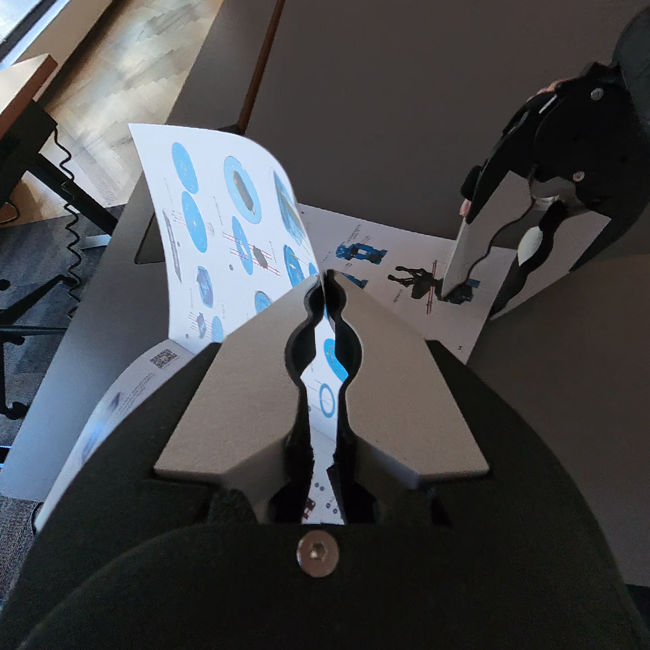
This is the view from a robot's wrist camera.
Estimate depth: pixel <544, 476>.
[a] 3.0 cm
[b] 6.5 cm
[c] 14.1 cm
[b]
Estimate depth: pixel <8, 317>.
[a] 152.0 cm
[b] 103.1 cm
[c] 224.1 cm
[a]
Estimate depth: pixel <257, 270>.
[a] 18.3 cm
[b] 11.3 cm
[a]
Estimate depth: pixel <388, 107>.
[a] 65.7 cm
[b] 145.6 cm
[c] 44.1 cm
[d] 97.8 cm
[c]
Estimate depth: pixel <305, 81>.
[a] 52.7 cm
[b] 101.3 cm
[a]
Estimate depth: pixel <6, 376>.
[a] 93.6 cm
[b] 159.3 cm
[b]
